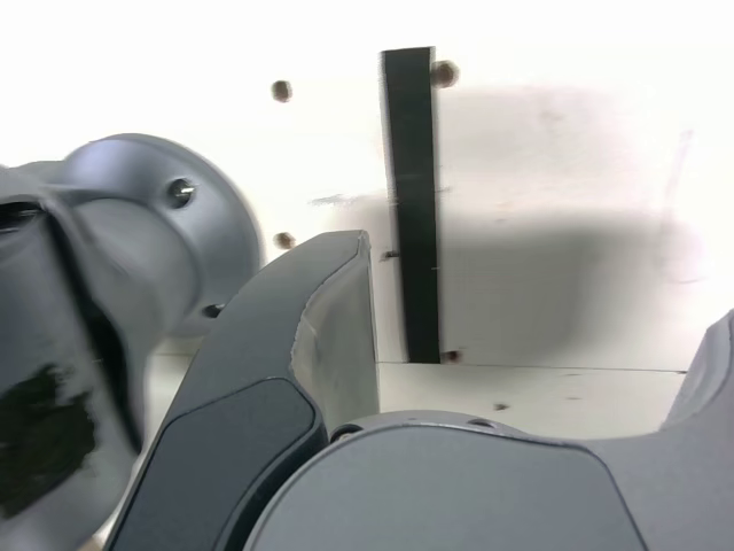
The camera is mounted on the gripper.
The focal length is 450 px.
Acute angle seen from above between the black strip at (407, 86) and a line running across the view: 84°
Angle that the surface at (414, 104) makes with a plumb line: 90°
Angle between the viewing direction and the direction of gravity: 31°
